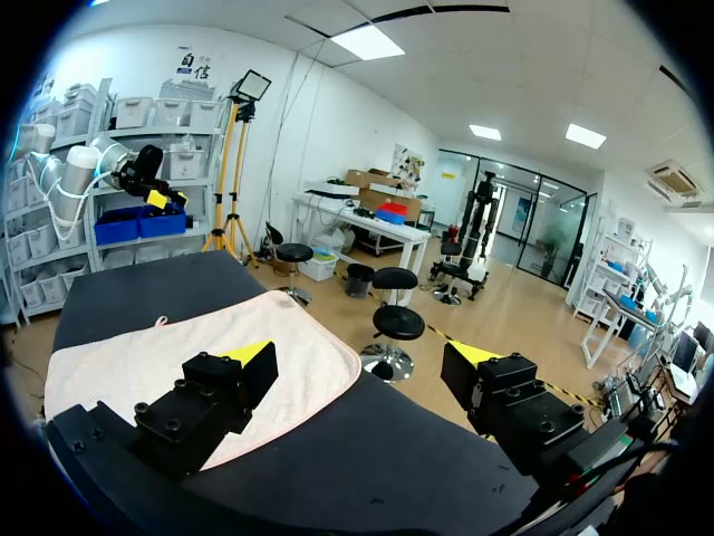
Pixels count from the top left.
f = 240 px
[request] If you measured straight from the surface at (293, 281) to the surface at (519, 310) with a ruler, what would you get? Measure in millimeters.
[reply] I'd say 2531 millimeters.
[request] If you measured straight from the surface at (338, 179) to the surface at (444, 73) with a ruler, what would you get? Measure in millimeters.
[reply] I'd say 1760 millimeters.
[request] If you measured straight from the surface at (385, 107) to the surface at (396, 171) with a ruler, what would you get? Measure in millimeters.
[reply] I'd say 1017 millimeters.
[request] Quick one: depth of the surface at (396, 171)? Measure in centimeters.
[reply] I'd say 339.9 centimeters.
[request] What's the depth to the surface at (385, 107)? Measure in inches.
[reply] Approximately 109.1 inches.
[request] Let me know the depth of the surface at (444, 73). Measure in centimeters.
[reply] Roughly 163.8 centimeters.
